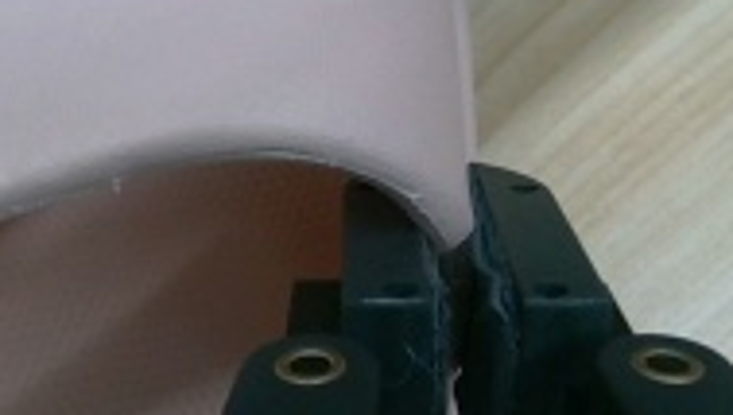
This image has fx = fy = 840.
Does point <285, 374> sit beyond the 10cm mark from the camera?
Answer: nope
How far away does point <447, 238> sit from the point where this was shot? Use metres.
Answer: 0.105m
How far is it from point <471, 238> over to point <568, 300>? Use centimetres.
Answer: 2.3cm
